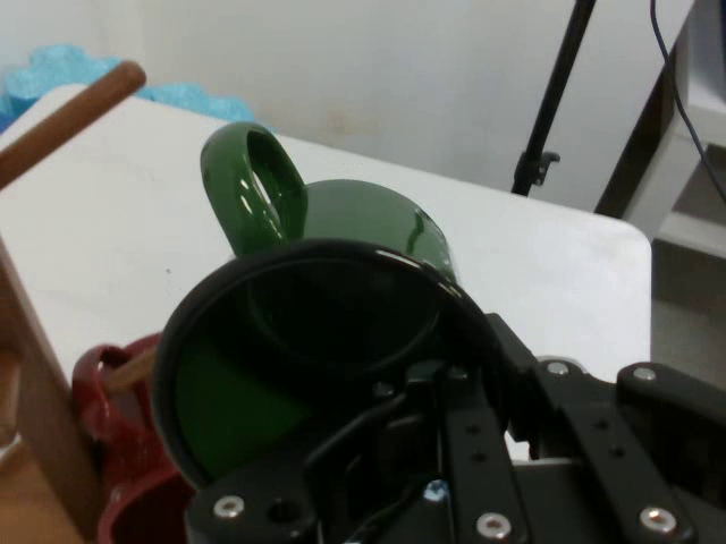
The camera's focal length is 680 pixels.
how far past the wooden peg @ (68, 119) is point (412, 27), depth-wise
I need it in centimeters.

77.9 cm

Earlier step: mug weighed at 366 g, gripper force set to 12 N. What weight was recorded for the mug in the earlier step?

366 g

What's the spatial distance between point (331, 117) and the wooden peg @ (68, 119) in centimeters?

93.7 cm

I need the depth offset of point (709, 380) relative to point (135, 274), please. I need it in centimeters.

68.1 cm

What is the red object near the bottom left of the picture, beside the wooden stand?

a red mug

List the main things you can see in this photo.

A green mug, a red mug, a wooden stand with pegs, a white table, a black gripper, a black pole and something bumpy and light blue.

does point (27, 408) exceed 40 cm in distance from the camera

no

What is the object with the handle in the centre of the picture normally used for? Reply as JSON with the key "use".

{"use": "holding drinks"}

